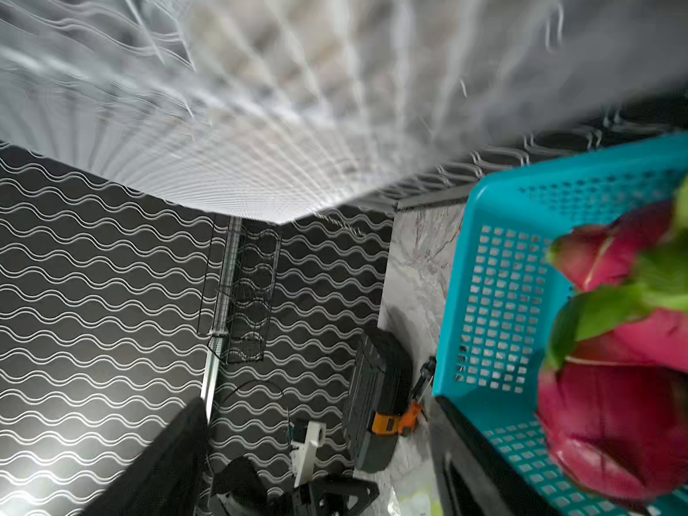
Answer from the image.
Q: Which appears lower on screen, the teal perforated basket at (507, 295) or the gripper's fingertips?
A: The gripper's fingertips are lower in the photo.
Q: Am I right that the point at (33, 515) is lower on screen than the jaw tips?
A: Yes.
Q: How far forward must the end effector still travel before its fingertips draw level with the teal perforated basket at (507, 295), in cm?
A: I'd say 21.4 cm.
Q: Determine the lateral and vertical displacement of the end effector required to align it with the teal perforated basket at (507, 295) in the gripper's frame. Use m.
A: Move the gripper 0.207 m to the right and 0.105 m down.
